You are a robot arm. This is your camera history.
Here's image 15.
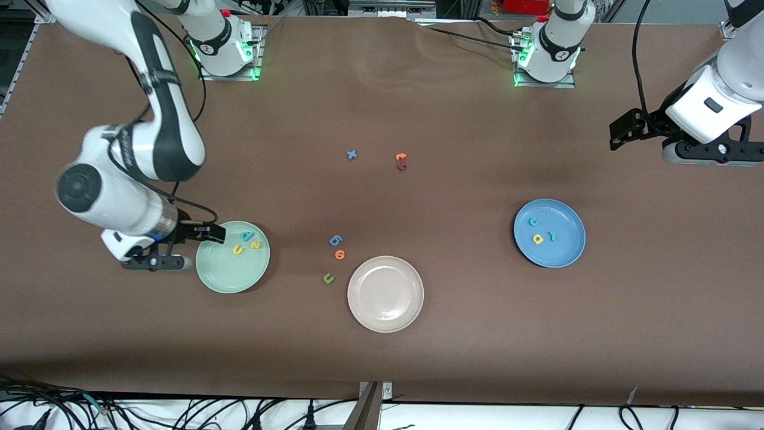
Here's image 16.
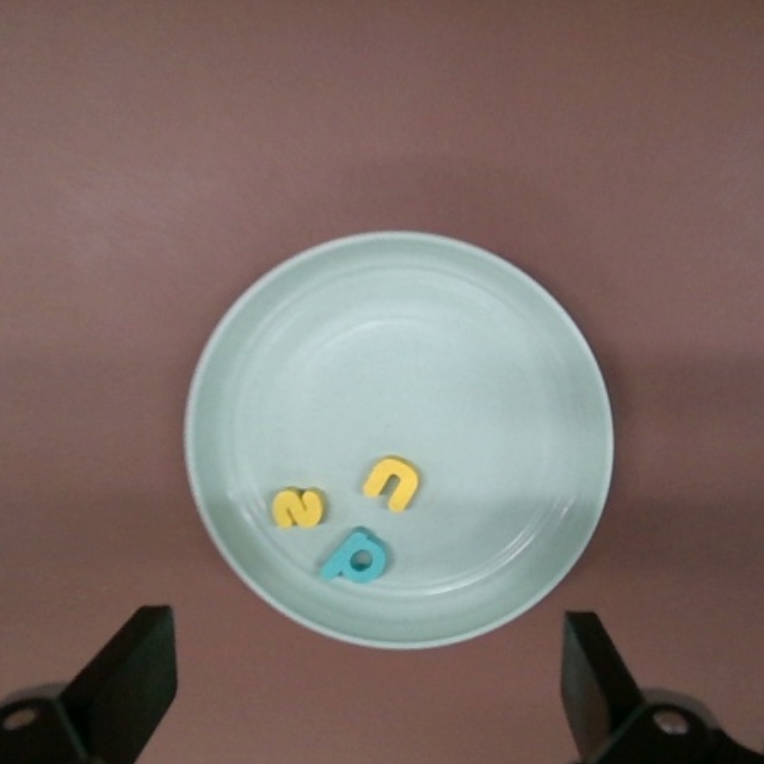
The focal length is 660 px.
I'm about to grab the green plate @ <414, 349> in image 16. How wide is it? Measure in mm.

199 mm

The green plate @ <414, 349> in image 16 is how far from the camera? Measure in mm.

320 mm

